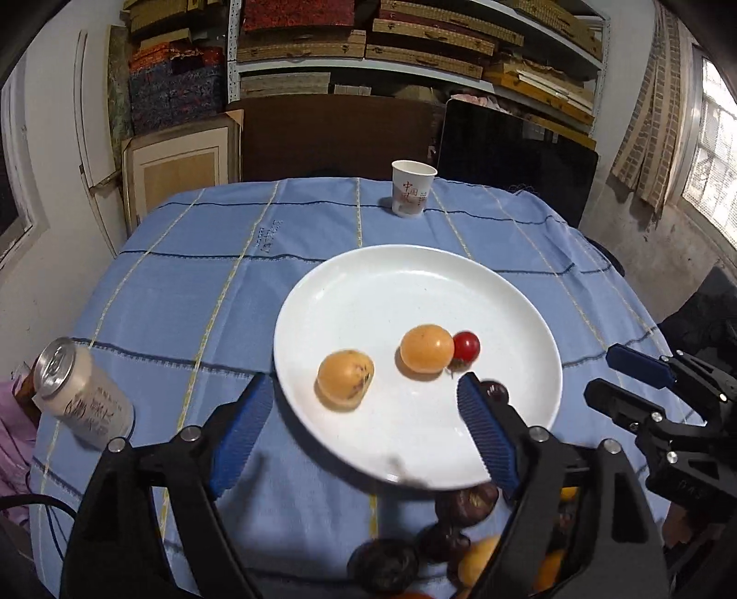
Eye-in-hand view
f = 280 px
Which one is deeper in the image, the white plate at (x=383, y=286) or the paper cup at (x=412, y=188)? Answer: The paper cup is deeper.
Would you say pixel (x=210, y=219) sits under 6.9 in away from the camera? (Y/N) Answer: N
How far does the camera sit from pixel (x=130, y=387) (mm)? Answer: Looks like 193 mm.
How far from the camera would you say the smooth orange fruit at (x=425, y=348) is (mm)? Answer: Its depth is about 218 mm.
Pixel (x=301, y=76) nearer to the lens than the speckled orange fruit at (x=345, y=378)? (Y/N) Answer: N
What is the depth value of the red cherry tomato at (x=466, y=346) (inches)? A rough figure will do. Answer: About 9 in from the camera.
